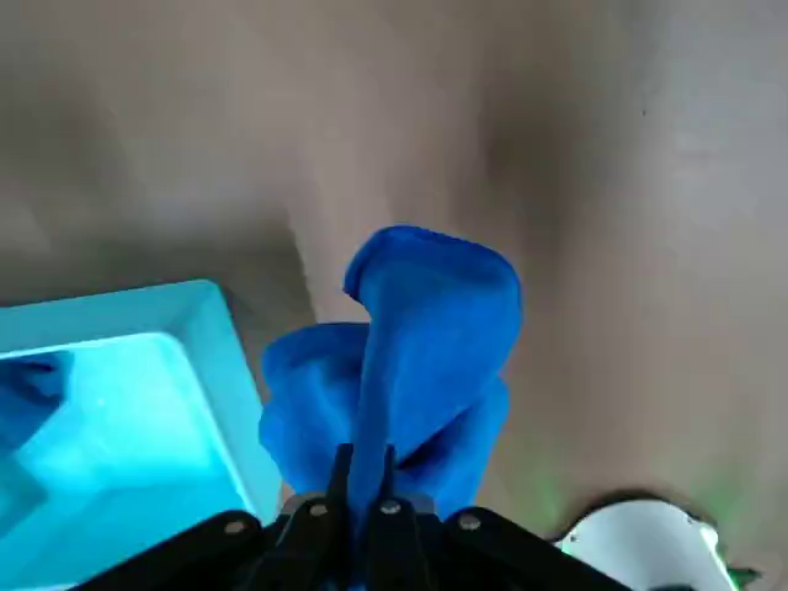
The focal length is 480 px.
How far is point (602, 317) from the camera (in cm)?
40.6
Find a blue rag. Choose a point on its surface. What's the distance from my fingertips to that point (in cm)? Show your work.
Where the fingertips would meet: pixel (369, 464), depth ≈ 15.6 cm
Blue rag: pixel (409, 381), depth ≈ 16.0 cm
Ahead = object depth − fingertip depth = 16.0 − 15.6 = 0.4 cm
Right of the fingertips ≈ 1.3 cm
Down from the fingertips ≈ -2.7 cm
Distance = √(ahead² + right² + down²) = √(0.4² + 1.3² + (-2.7)²) = 3.0 cm
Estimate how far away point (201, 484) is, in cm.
48.9
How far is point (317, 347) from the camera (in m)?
0.19
